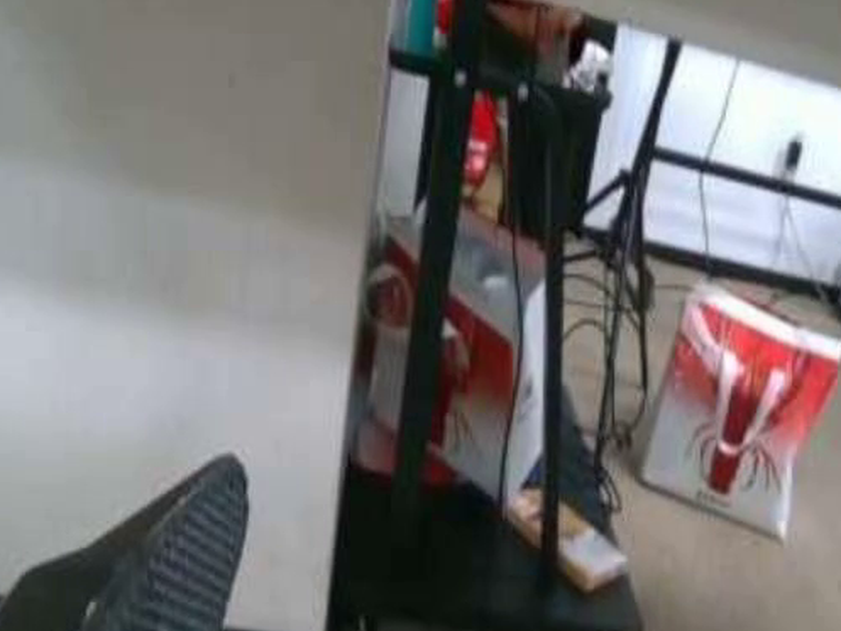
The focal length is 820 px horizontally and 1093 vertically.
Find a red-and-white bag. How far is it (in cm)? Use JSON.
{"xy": [747, 386], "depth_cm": 145.5}
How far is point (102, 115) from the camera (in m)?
0.748
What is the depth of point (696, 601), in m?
1.305
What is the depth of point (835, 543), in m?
1.569
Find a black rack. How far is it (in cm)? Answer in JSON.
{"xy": [425, 552], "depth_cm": 108.9}
